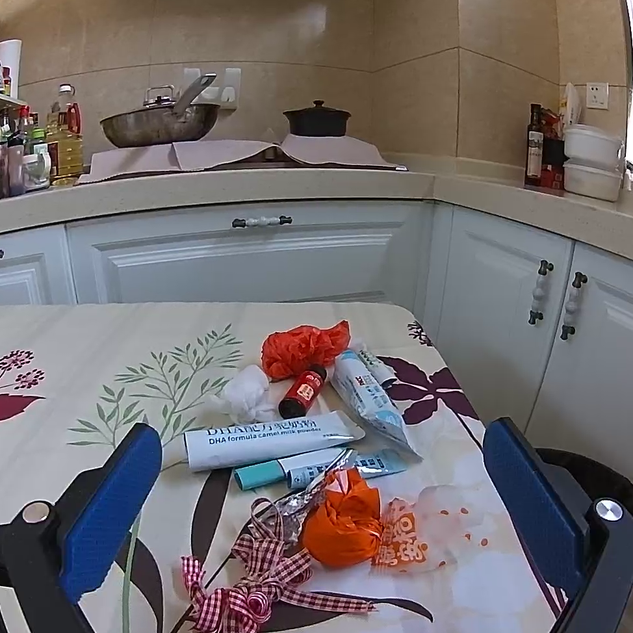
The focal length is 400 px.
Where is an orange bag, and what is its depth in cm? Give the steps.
Location: (288, 352)
Endpoints: (261, 360), (349, 337)
Span in the image = √((349 − 261)² + (360 − 337)²) = 91 px
Physical span ≈ 9.2 cm
Depth = focal length × physical span ÷ span in the image = 400 × 9.2 ÷ 91 = 40.4 cm
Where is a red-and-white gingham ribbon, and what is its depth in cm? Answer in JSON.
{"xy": [230, 617], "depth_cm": 14.4}
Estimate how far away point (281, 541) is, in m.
0.194
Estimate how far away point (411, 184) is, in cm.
84.7
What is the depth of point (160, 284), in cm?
75.2
